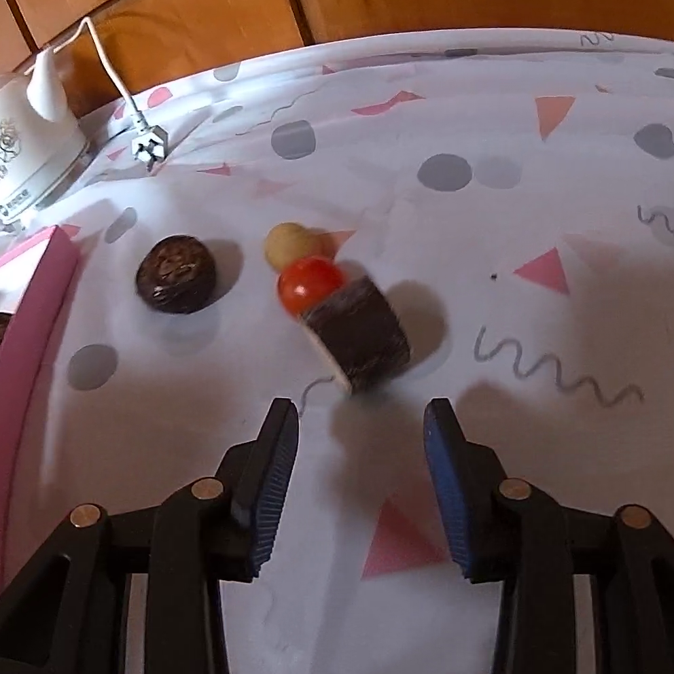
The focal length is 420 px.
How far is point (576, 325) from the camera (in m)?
0.15
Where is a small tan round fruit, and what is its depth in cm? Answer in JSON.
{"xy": [287, 242], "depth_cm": 18.5}
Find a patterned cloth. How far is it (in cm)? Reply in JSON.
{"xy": [639, 254], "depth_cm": 16.3}
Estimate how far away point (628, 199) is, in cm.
18.4
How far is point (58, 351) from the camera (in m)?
0.19
